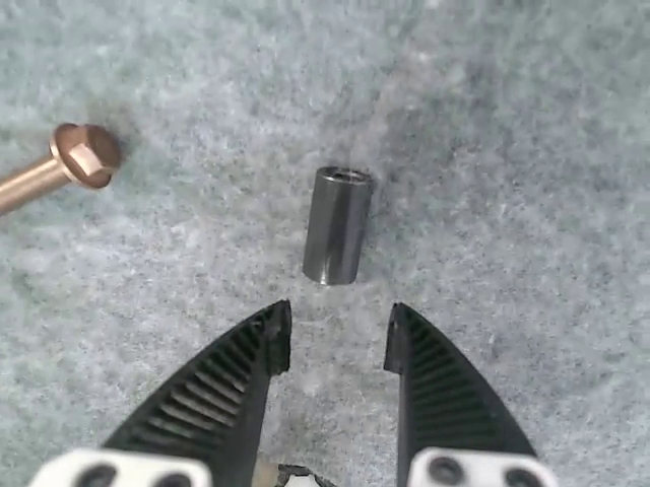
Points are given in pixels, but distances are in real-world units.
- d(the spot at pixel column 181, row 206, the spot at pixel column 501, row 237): 10.8 centimeters
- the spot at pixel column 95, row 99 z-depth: 14.1 centimeters
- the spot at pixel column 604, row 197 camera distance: 15.0 centimeters
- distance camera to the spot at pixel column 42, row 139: 14.5 centimeters
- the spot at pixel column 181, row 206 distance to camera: 15.3 centimeters
